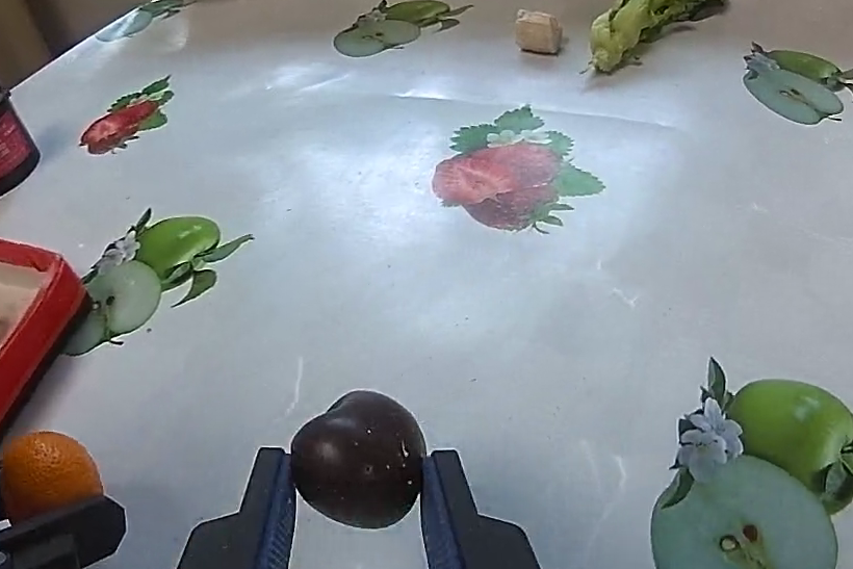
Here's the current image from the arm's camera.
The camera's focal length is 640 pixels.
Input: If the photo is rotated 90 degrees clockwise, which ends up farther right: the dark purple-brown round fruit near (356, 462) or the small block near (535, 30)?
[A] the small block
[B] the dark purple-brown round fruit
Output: [A] the small block
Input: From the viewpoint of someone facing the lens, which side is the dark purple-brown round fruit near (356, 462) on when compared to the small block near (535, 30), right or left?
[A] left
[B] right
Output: [B] right
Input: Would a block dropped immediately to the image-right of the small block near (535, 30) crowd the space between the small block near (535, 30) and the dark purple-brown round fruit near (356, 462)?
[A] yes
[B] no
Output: [B] no
